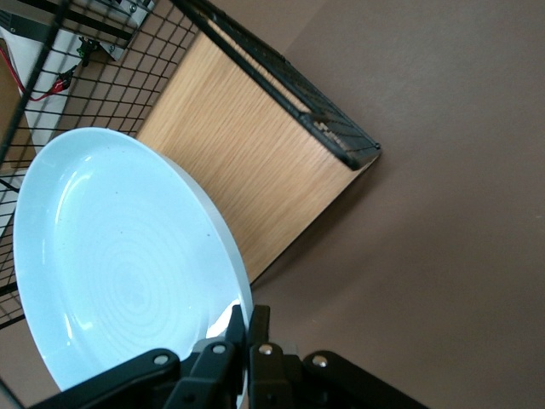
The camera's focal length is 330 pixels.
Prompt: the surface at x=402, y=197 further than 30 inches from cam
True or false?
Response: False.

Prompt: Does the surface at x=19, y=64 sit beyond the 9.3 inches mark from the camera? True or false?
Response: True.

Prompt: I'd like the distance from the camera to the surface at x=459, y=155.
Response: Approx. 13.2 inches.

Prompt: Which is further into the scene, the surface at x=43, y=252 or the surface at x=324, y=347?
Response: The surface at x=324, y=347.

Prompt: Distance of the surface at x=312, y=144 from the lens?
Response: Approx. 10.0 inches.

Prompt: What's the depth to the surface at x=319, y=187?
Response: Approx. 10.3 inches.

